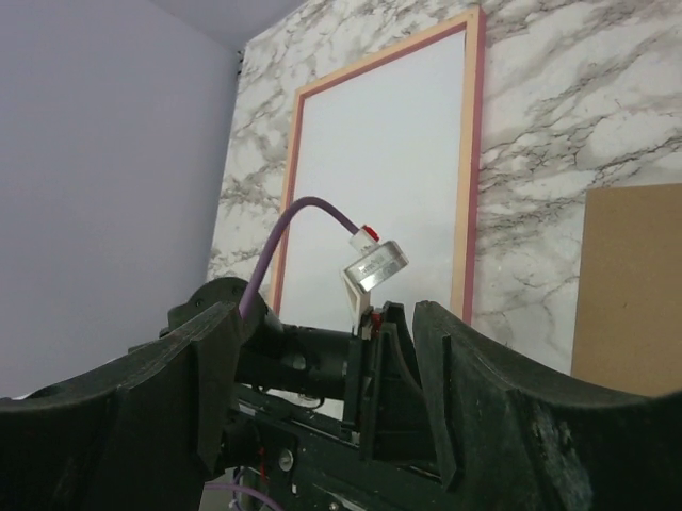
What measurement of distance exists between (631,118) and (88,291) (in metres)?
0.830

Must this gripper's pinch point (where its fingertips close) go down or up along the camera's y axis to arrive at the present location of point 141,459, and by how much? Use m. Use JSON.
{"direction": "down", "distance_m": 0.018}

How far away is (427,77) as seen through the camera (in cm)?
55.1

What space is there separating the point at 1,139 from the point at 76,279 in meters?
0.249

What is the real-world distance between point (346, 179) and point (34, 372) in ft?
1.978

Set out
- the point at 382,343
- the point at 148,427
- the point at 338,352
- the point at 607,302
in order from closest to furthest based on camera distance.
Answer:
the point at 148,427 < the point at 382,343 < the point at 338,352 < the point at 607,302

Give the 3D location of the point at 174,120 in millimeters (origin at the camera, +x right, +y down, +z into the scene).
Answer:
(-354, -286, 868)

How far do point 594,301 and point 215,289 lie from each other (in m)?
0.323

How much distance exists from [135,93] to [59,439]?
91.2 cm

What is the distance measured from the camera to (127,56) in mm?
803

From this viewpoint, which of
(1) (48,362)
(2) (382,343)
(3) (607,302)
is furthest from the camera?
(1) (48,362)

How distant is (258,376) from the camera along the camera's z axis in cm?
33.6

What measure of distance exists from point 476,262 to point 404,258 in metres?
0.173

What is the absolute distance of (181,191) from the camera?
874 millimetres

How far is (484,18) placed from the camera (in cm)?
50.5

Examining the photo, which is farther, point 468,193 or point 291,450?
point 291,450

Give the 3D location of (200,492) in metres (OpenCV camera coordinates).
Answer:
(-0.037, 0.061, 0.108)

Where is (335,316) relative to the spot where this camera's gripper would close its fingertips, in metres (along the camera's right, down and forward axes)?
(-0.006, 0.063, 0.439)

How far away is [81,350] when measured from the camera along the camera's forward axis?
0.734 m

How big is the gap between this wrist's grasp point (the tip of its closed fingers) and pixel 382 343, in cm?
15.1

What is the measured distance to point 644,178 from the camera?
36.4 cm

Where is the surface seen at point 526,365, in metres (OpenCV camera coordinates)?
(0.039, 0.023, 0.088)

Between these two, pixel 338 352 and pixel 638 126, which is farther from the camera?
pixel 638 126

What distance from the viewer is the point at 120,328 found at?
0.783m

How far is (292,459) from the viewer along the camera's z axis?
0.588 metres

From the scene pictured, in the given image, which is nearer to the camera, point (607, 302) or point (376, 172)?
point (607, 302)

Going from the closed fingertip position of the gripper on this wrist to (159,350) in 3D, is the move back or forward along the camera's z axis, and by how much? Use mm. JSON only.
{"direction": "back", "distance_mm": 51}
